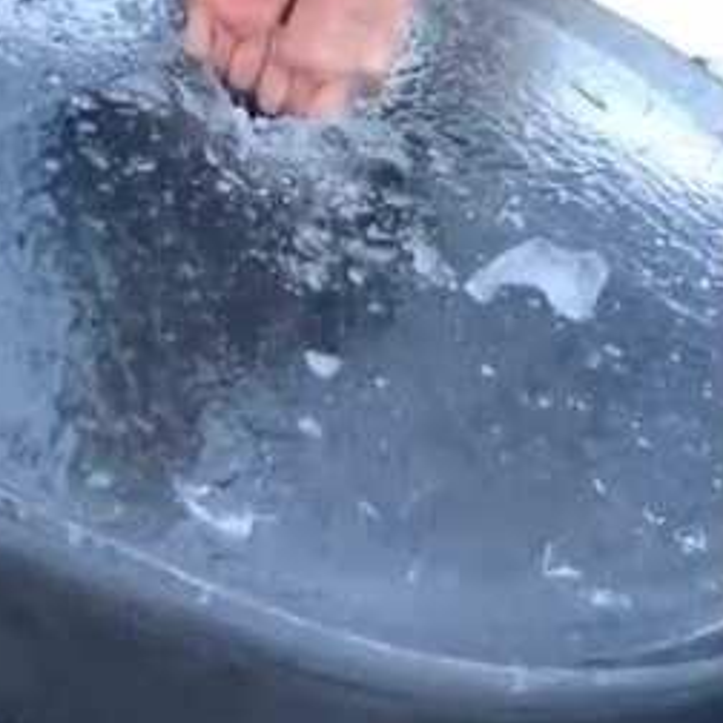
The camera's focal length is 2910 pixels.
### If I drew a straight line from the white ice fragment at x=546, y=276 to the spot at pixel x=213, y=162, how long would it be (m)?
Approx. 0.26 m

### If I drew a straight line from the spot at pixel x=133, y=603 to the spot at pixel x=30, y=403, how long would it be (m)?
Approx. 0.16 m

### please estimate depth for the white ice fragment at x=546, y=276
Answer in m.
Approx. 2.11 m

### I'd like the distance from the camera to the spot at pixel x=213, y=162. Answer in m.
Approx. 2.15 m

